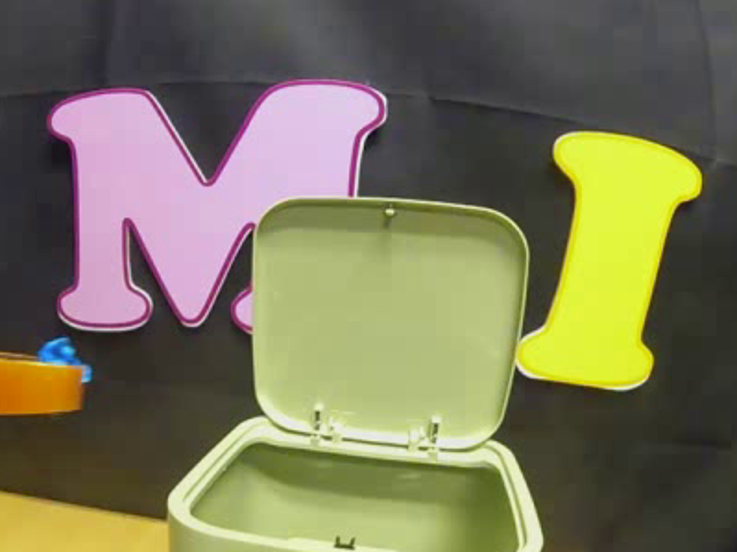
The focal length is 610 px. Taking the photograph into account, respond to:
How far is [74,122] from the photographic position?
1.834ft

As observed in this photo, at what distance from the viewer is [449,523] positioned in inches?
16.84

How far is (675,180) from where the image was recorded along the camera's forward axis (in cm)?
54.3

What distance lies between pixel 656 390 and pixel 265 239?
1.482 feet

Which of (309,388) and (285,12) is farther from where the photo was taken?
(285,12)

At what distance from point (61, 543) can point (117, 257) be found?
1.364 feet

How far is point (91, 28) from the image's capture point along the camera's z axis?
54.8 cm

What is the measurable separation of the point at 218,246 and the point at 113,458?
33.9cm

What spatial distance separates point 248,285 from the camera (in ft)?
1.913

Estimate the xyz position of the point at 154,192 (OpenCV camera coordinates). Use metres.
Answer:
(-0.208, -0.103, 0.571)

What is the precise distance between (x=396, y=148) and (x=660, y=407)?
41.1 centimetres

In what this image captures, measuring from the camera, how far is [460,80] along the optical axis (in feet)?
1.806

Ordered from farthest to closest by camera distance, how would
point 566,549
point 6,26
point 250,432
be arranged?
point 566,549
point 6,26
point 250,432

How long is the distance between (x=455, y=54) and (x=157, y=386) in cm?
50.7

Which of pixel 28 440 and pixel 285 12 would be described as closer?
pixel 285 12

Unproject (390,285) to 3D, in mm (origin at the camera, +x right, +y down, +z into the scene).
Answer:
(15, 7, 412)

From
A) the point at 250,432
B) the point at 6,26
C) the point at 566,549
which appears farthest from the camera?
the point at 566,549

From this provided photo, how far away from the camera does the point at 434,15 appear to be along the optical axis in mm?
544

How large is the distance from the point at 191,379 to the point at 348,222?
31.4 cm

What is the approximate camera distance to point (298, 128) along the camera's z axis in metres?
0.559

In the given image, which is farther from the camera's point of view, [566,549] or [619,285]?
[566,549]

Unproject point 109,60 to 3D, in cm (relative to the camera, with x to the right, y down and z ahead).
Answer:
(-25.1, -27.7, 55.3)

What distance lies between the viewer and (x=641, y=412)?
0.594 metres
